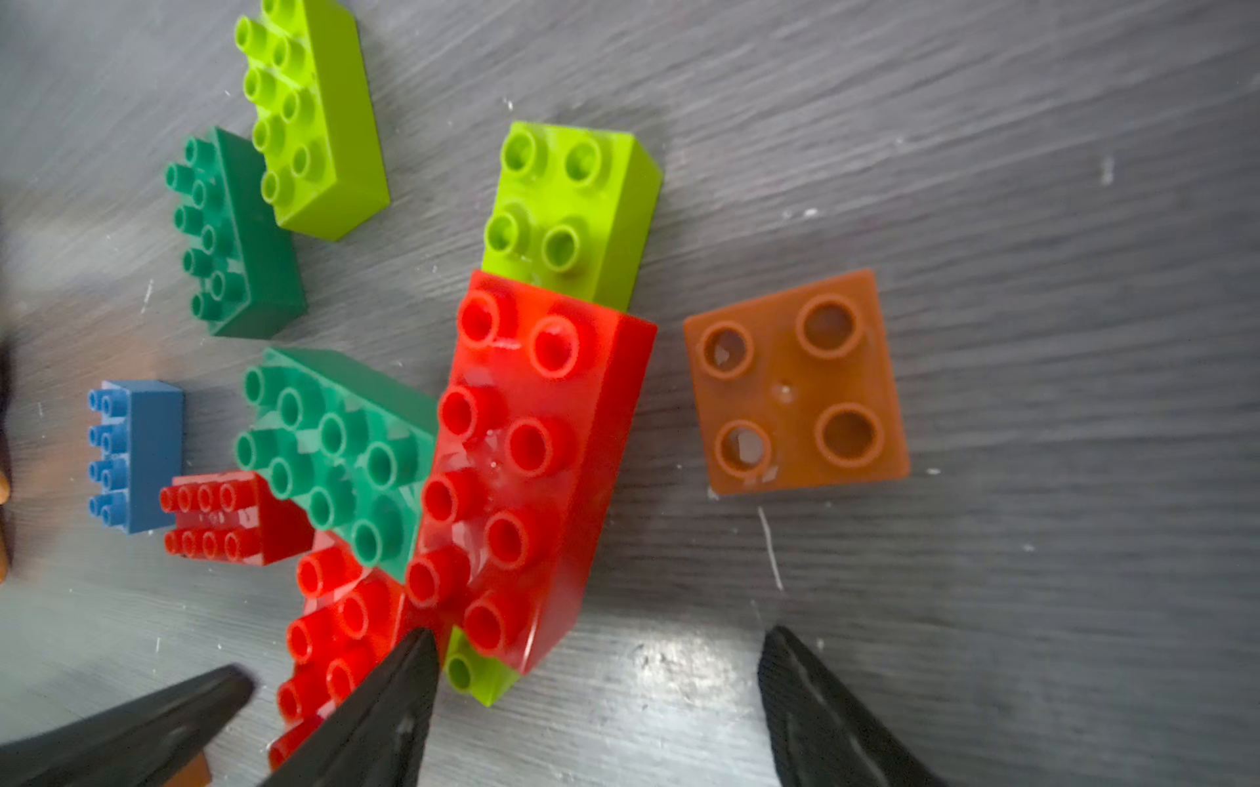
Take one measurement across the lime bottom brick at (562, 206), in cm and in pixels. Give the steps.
Real size ≈ 3.5 cm
Edges: (498, 189), (648, 229)
Size in pixels = √((648 - 498)² + (229 - 189)²) = 155 px
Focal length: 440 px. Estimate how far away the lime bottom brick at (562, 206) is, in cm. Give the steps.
Depth = focal length · real size / size in pixels = 440 · 3.5 / 155 = 9.9 cm
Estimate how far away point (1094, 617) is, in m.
0.07
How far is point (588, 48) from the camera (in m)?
0.11
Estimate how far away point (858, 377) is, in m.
0.07
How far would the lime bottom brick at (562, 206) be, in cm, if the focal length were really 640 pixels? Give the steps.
Depth = focal length · real size / size in pixels = 640 · 3.5 / 155 = 14.5 cm
